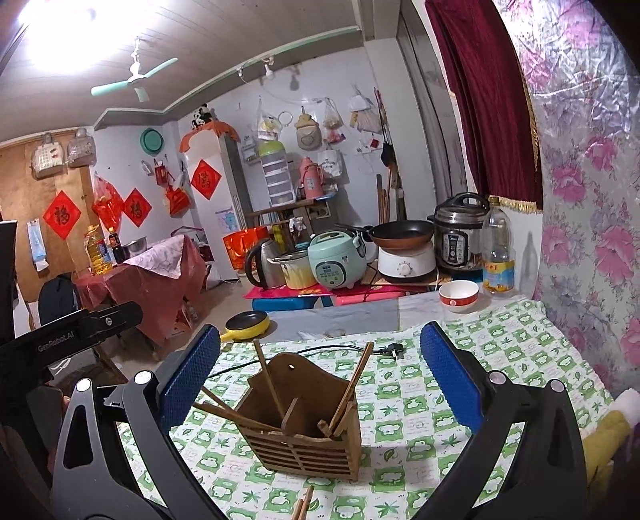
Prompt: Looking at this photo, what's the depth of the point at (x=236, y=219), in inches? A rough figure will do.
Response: 94 inches or so.

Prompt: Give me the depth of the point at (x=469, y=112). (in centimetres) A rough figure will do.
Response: Its depth is about 73 centimetres.

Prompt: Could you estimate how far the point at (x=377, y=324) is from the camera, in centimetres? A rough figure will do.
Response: I'd estimate 66 centimetres.

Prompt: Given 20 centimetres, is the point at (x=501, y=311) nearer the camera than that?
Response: No

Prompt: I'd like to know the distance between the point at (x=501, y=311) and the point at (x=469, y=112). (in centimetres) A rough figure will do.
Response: ~76 centimetres

